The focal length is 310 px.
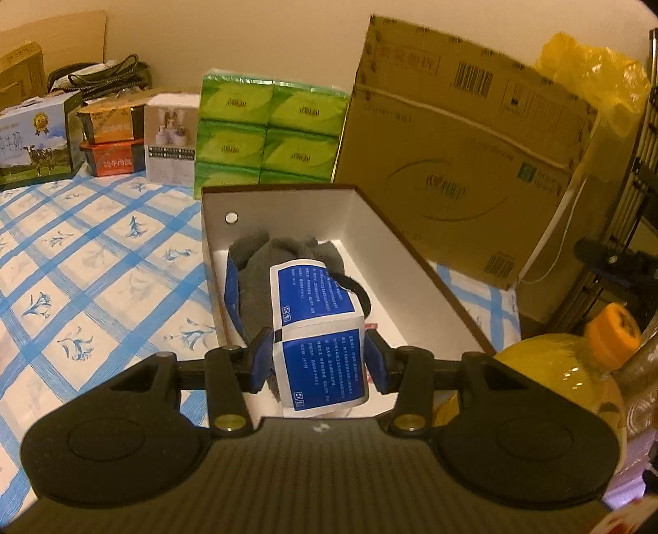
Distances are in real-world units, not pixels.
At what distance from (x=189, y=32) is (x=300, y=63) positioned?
554mm

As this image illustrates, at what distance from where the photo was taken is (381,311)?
442 millimetres

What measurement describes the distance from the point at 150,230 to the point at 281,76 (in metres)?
0.807

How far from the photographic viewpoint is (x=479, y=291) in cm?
52.4

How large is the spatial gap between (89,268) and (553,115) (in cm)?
75.6

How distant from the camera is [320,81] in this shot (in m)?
0.940

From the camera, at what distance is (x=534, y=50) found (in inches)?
23.43

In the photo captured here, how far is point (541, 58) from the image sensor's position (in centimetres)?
56.1

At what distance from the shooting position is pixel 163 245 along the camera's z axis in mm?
456

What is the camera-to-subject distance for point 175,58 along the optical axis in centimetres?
102.7

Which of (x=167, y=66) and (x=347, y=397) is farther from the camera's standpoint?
(x=167, y=66)

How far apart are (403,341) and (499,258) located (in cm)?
27.2

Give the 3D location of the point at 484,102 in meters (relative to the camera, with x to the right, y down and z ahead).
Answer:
(0.247, -0.239, 0.372)

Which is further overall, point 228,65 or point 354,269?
point 228,65

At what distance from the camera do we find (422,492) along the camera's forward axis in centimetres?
3.9

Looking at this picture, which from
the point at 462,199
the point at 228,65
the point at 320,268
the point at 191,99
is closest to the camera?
the point at 320,268

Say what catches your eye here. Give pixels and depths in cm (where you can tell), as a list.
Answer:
- yellow bottle (576, 370)
- blue-and-white packet (321, 366): 14.4 cm
- open white box (395, 255): 41.3 cm
- blue-checked cloth (82, 267): 37.5 cm

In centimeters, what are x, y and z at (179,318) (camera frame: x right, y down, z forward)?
(-18.2, 7.6, 36.0)
